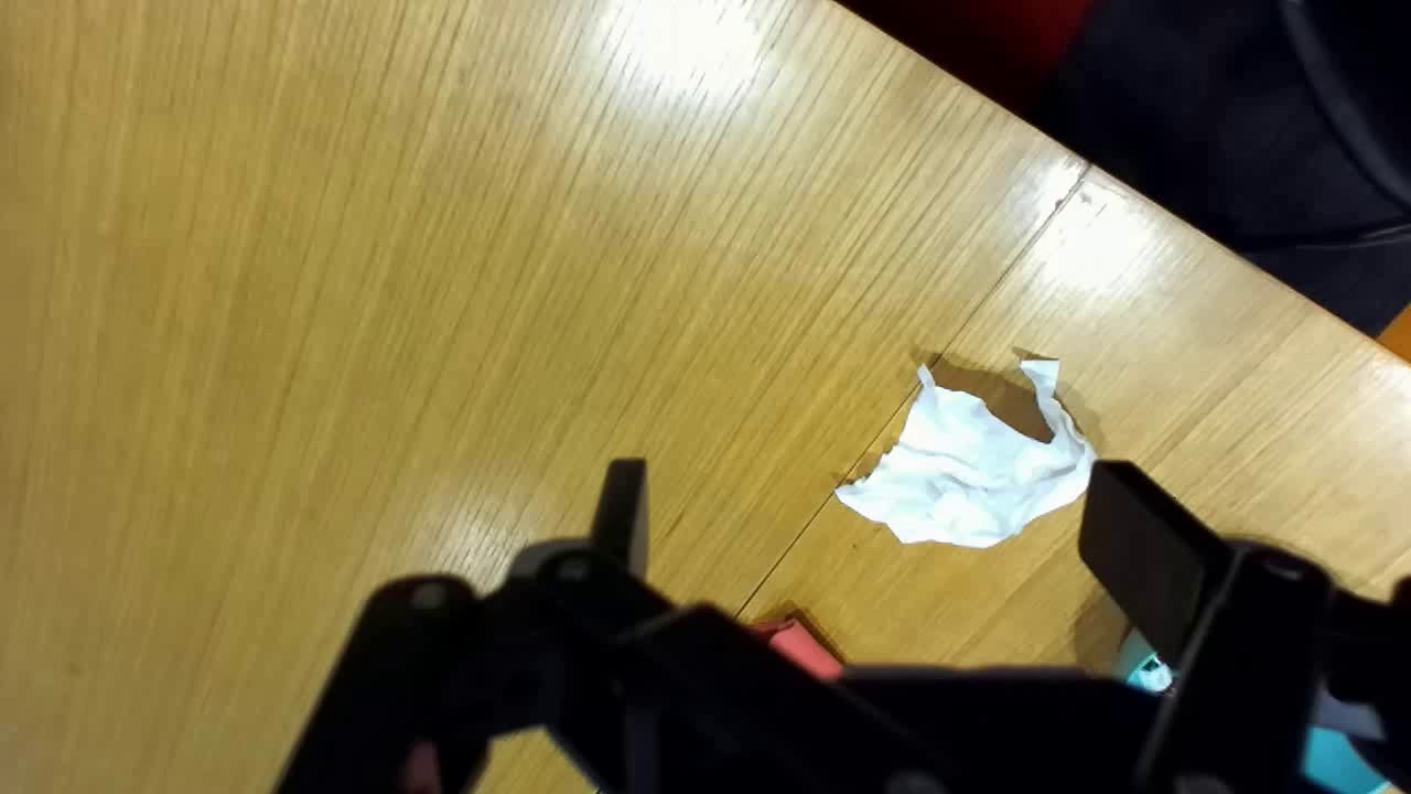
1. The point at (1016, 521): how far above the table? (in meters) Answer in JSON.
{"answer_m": 0.017}
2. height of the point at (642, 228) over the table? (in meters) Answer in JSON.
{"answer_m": 0.000}
